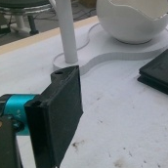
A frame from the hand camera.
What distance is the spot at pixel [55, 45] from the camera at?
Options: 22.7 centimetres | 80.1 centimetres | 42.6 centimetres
42.6 centimetres

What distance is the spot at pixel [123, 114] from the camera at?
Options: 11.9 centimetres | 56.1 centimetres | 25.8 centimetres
25.8 centimetres

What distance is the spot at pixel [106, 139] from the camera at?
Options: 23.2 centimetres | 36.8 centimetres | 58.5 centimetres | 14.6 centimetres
23.2 centimetres

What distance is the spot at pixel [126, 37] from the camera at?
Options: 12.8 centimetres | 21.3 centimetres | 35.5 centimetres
35.5 centimetres

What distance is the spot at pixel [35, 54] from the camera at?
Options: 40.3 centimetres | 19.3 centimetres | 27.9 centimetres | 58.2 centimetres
40.3 centimetres

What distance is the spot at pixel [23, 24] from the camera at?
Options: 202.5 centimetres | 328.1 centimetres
202.5 centimetres

